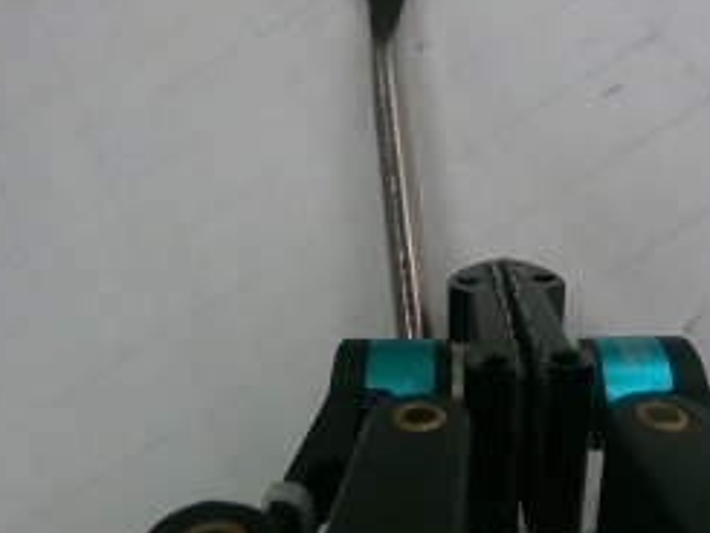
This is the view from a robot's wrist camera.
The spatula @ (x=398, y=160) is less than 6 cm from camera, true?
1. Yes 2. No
2.
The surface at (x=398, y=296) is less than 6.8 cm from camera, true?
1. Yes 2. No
2.
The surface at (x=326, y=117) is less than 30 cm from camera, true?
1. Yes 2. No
1.
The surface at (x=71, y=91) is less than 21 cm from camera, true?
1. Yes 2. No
1.
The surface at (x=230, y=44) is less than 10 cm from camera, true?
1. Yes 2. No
2.
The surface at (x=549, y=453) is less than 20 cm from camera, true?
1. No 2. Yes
2.
